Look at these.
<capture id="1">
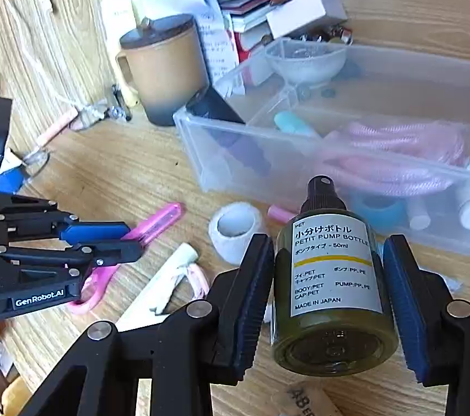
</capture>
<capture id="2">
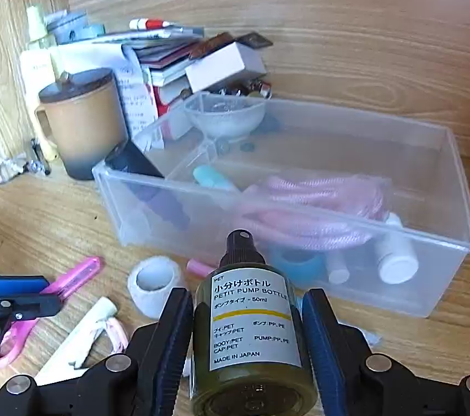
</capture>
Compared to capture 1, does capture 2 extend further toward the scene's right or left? right
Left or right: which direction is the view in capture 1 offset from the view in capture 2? left
